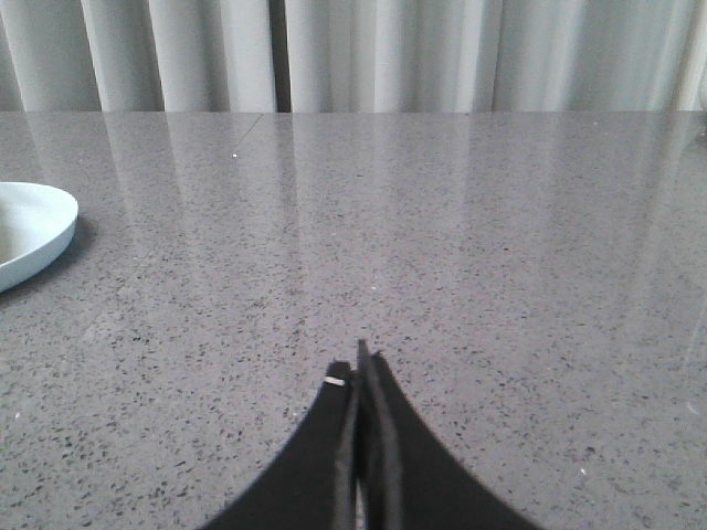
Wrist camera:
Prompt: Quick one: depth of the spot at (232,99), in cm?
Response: 75.3

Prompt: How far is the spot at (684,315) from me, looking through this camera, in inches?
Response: 11.5

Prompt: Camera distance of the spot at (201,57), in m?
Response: 0.740

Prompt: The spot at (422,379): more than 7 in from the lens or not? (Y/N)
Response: Y

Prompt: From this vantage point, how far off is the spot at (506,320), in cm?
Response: 28.7

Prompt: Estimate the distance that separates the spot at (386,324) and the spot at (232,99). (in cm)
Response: 55.9

